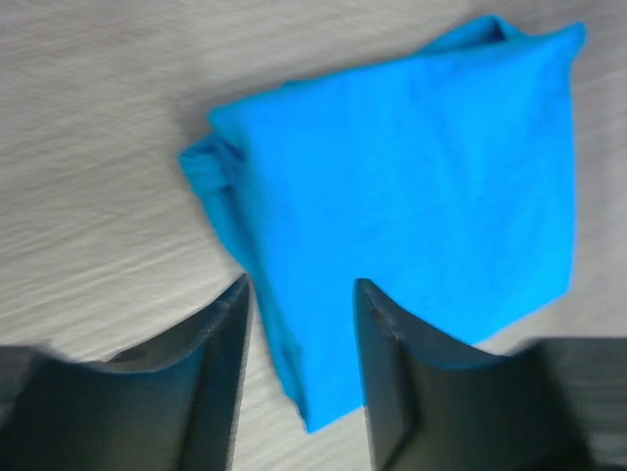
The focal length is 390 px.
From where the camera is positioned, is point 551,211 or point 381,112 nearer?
point 381,112

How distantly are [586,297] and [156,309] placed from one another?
1.218 ft

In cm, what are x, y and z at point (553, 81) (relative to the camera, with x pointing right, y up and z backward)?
(15.1, 9.8, -24.1)

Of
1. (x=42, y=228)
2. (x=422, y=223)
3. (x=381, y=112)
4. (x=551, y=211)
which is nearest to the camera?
(x=42, y=228)

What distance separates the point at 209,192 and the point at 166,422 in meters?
0.157

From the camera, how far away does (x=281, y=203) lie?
0.641 feet

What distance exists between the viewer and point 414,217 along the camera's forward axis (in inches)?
9.42

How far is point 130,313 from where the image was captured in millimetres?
214

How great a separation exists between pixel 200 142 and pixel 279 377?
0.152 m

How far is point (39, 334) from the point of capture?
200 mm

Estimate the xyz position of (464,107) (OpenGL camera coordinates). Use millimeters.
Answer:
(91, 79, -231)

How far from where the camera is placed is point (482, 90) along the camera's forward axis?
229mm

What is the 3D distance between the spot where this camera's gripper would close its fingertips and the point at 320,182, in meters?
0.074

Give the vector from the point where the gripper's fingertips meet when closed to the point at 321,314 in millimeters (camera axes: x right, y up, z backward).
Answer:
(8, -26, -71)

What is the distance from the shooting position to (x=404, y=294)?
0.243 metres

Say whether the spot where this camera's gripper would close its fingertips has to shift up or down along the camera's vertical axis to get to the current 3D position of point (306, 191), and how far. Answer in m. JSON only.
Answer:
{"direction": "up", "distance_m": 0.042}

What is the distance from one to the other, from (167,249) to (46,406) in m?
0.184

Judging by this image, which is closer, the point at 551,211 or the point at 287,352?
the point at 287,352

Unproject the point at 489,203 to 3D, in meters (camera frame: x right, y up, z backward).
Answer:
(0.117, 0.023, -0.256)

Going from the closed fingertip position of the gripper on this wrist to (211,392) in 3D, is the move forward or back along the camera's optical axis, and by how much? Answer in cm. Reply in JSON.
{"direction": "back", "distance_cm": 6.3}

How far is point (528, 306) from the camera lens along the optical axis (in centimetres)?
28.7

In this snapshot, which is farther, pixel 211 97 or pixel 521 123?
pixel 521 123

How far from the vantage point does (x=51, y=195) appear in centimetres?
18.8

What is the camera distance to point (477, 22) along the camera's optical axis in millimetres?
241

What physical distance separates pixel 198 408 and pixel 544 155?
27.0cm

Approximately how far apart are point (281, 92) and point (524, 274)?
214mm

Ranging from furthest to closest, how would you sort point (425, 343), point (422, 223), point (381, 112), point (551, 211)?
point (551, 211) > point (422, 223) > point (381, 112) > point (425, 343)
